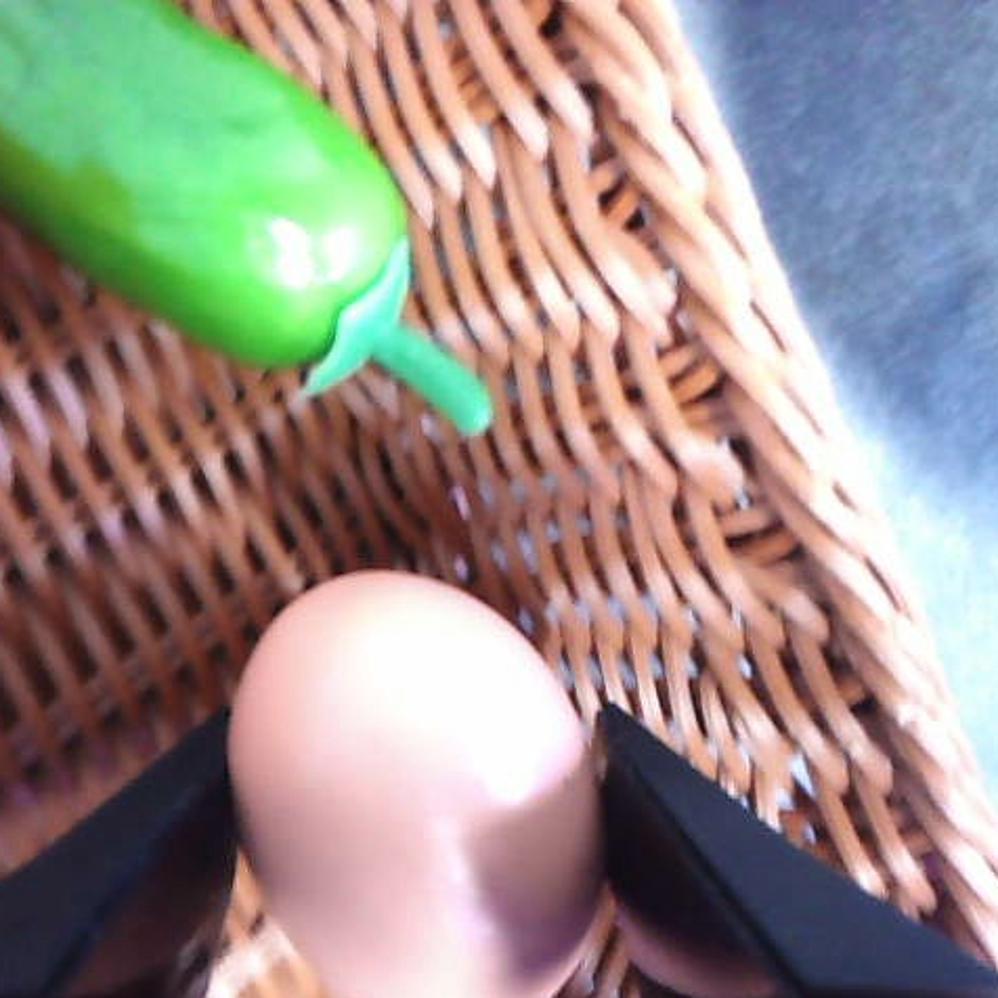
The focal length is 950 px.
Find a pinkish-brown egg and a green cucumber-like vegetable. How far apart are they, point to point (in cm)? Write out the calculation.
Pinkish-brown egg: pixel (420, 789), depth ~ 8.9 cm
Green cucumber-like vegetable: pixel (133, 160), depth ~ 10.1 cm
Gap across the image ~ 7.0 cm
Depth gap = 10.1 - 8.9 = 1.2 cm
Total distance = sqrt(gap across the image**2 + depth gap**2) = sqrt(7.0**2 + 1.2**2) = 7.1 cm
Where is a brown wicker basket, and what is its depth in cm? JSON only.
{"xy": [743, 523], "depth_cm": 11.7}
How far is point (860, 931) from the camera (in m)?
0.071
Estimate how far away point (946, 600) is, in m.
0.205
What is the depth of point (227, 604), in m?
0.137
